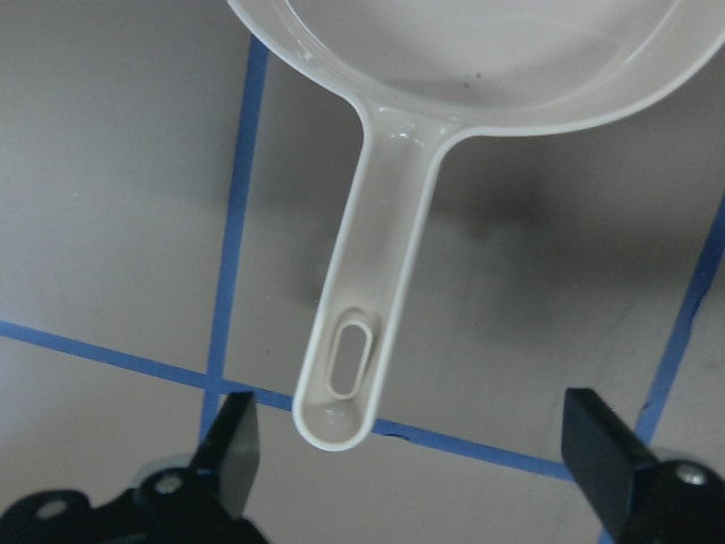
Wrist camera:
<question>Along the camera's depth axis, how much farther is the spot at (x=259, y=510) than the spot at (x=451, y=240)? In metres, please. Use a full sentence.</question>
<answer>The range offset of the spot at (x=259, y=510) beyond the spot at (x=451, y=240) is 0.050 m.</answer>
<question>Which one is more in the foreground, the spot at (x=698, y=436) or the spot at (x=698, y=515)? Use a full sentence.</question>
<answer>Looking at the spot at (x=698, y=436) and the spot at (x=698, y=515), what sits nearer the lens is the spot at (x=698, y=515).</answer>
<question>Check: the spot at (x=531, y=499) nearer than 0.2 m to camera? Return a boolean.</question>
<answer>false</answer>
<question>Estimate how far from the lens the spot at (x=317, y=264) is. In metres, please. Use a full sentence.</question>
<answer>The distance from the camera to the spot at (x=317, y=264) is 0.281 m.</answer>
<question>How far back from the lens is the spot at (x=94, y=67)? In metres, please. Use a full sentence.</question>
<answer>Relative to the camera, the spot at (x=94, y=67) sits at a depth of 0.270 m.</answer>
